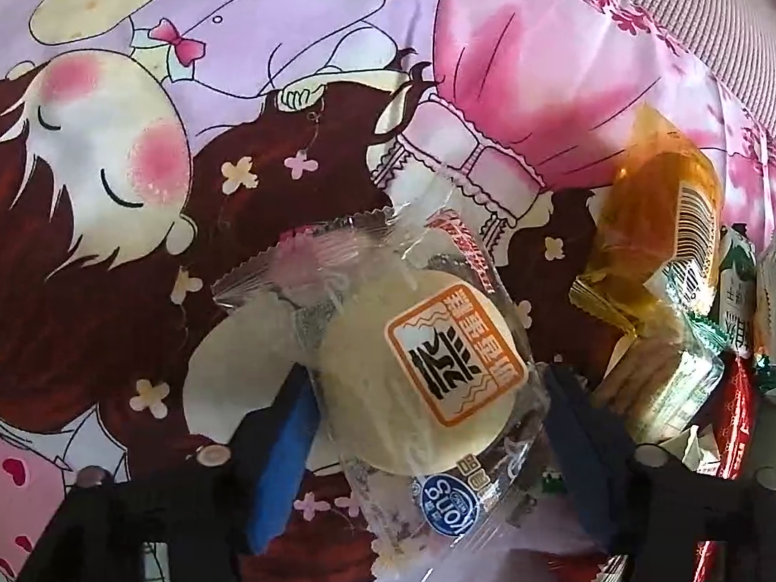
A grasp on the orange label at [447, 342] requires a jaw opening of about twenty-three millimetres.
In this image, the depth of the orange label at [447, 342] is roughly ninety-five millimetres.
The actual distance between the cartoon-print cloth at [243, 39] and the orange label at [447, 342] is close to one hundred thirty-three millimetres.
